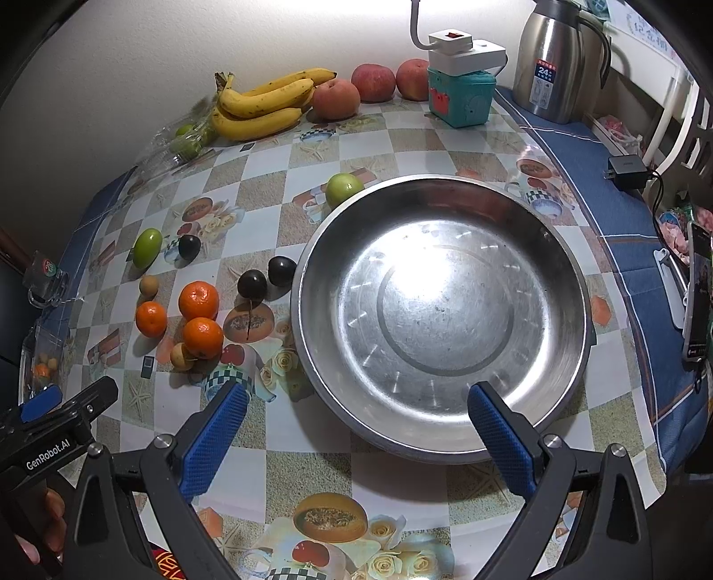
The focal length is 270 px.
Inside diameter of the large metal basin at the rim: 8.9 inches
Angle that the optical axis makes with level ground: 62°
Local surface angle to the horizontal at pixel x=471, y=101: 88°
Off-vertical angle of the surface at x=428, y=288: 89°
